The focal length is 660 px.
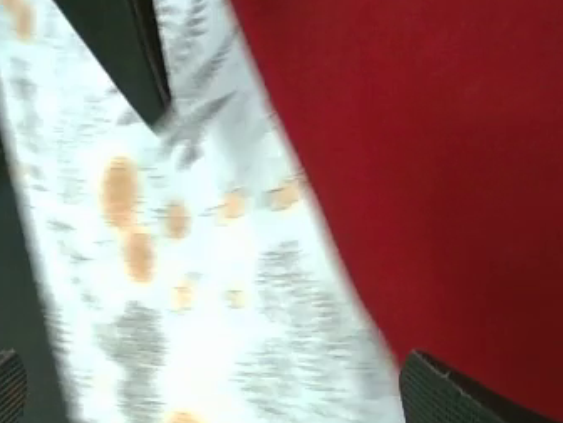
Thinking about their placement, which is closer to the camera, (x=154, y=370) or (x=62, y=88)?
(x=154, y=370)

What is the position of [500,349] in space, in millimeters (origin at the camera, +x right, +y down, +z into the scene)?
(65, 41, 199)

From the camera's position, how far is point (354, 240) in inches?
9.44

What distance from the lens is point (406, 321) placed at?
0.731 feet

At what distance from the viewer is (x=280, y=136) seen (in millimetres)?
278

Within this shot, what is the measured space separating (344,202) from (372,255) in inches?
0.92

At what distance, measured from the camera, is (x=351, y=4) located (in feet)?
0.801

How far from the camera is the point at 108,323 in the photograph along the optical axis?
1.234 feet

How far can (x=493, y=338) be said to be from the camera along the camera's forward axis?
200 millimetres

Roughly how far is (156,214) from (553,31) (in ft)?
0.690

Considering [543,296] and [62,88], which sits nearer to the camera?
[543,296]

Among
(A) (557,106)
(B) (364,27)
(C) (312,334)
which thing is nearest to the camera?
(A) (557,106)

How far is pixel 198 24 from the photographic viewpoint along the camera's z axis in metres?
0.319

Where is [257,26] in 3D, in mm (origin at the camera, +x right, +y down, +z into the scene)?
(-11, -76, 280)

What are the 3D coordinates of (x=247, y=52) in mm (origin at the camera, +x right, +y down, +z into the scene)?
(-15, -68, 291)

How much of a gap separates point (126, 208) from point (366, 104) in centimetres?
17.4

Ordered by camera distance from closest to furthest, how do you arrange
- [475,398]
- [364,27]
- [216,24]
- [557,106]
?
[475,398] < [557,106] < [364,27] < [216,24]

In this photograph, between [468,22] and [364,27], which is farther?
[364,27]

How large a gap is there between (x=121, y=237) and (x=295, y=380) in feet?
0.480

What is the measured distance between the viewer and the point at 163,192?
1.109 ft

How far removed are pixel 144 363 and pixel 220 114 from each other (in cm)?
14.1

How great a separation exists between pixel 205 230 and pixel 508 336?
0.158 metres

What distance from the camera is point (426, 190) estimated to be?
0.219m
